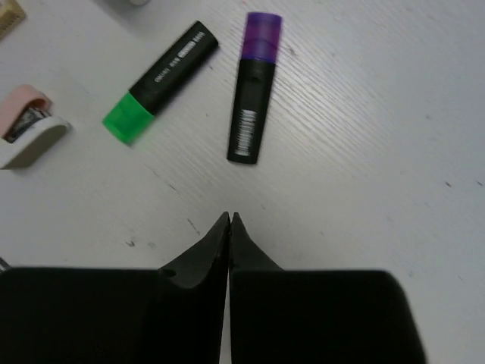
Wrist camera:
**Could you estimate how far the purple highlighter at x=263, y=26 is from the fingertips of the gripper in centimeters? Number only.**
13.7

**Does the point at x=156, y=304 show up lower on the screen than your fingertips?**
yes

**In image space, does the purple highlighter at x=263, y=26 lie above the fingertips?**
yes

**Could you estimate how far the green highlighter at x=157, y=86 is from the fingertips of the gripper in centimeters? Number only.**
12.4

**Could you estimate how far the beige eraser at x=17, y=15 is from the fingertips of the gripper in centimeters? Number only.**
24.0

